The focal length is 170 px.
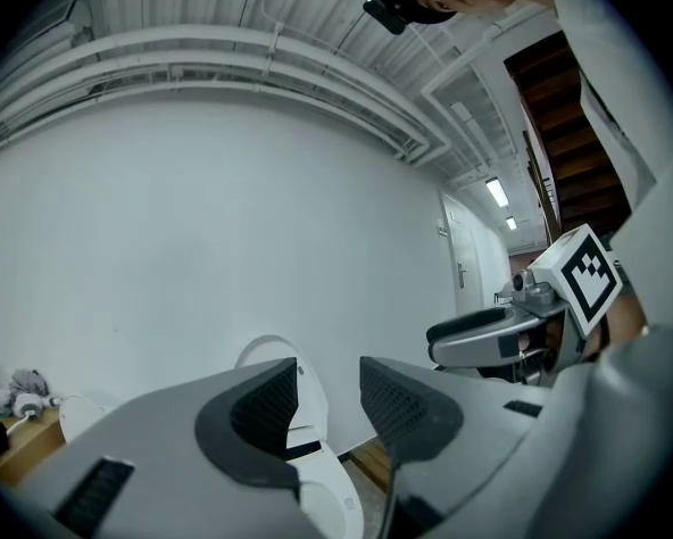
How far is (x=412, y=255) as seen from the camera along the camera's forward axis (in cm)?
140.8

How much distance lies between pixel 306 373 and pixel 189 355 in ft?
1.750

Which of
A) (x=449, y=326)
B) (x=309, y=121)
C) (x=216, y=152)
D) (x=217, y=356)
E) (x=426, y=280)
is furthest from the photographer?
(x=426, y=280)

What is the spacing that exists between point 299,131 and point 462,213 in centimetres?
258.1

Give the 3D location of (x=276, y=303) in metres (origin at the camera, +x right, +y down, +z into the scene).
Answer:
(-0.289, 0.163, 0.795)

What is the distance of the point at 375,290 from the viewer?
112.9 centimetres

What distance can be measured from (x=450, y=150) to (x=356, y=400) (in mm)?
2654

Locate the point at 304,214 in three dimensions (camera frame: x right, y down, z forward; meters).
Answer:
(-0.185, -0.320, 0.958)

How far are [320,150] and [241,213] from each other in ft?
2.491

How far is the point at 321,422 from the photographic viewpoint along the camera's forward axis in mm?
629

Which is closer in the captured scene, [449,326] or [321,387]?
[449,326]

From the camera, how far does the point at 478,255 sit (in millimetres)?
2417

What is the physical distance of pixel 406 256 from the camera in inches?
53.75

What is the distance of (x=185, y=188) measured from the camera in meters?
0.646

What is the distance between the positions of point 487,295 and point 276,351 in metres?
3.356

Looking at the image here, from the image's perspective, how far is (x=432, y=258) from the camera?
1.587m

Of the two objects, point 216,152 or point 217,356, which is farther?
point 216,152

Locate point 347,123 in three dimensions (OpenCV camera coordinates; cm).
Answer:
(11.2, -134.7, 131.7)

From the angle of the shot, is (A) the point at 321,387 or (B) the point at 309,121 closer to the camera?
(A) the point at 321,387

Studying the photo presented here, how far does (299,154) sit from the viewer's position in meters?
1.017

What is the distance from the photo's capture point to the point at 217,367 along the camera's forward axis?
23.57 inches

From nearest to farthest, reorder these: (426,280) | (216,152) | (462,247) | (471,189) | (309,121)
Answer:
(216,152) → (309,121) → (426,280) → (462,247) → (471,189)

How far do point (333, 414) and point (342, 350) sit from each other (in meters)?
0.399
